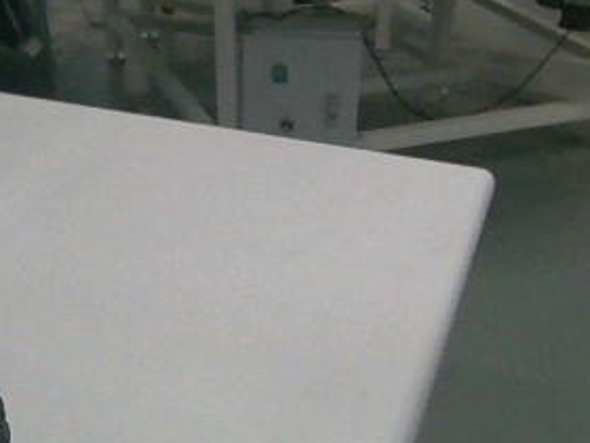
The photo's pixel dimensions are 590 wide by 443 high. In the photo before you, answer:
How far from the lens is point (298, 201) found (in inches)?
26.10

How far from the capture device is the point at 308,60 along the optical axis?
72.29 inches

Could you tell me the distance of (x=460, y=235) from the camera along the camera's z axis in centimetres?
62.4

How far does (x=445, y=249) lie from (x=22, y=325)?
29.0 centimetres

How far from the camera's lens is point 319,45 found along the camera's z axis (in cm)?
182.0

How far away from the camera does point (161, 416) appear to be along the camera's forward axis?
0.460 metres

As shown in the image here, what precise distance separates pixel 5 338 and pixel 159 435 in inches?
5.14

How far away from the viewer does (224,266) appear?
0.587m

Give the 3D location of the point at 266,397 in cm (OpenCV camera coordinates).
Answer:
(-1.6, 9.8, 47.5)

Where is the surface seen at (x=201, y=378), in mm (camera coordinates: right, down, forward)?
(-53, 89, 487)

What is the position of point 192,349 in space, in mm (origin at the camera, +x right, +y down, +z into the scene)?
(-61, 76, 509)

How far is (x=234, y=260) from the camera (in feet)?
1.943

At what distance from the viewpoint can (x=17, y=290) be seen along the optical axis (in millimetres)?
559

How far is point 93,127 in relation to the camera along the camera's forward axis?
0.768m
